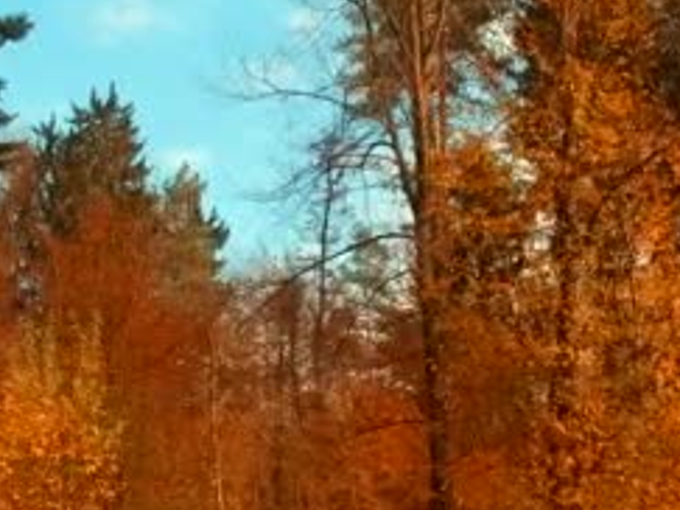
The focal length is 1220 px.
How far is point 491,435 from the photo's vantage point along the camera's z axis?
474 inches

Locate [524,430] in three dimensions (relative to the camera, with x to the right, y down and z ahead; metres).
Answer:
(1.76, 1.68, 11.77)

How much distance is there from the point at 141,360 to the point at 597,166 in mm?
10093

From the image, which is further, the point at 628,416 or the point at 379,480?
the point at 379,480

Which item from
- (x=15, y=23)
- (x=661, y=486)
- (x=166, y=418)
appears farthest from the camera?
(x=15, y=23)

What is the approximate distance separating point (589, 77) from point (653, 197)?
54.8 inches

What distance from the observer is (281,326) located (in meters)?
21.4

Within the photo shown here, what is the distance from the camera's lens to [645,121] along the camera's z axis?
44.0 ft

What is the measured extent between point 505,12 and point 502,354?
5696mm

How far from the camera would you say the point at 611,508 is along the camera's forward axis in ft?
36.6

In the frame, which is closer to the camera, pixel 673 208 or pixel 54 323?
pixel 673 208

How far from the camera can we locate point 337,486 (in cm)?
1471

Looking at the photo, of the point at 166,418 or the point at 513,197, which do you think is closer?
the point at 513,197

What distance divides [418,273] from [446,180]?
102 cm

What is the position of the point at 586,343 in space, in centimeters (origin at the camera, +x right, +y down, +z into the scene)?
(233, 84, 1177)

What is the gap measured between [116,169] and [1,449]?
726 inches

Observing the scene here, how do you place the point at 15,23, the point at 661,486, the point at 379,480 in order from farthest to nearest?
1. the point at 15,23
2. the point at 379,480
3. the point at 661,486

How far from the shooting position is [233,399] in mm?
21639

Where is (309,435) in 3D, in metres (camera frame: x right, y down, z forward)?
(-0.45, 2.61, 17.54)

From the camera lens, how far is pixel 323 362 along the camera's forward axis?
60.4ft

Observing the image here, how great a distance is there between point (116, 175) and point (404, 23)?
18.1 meters

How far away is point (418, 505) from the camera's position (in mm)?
12887

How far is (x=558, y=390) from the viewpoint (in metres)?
11.6
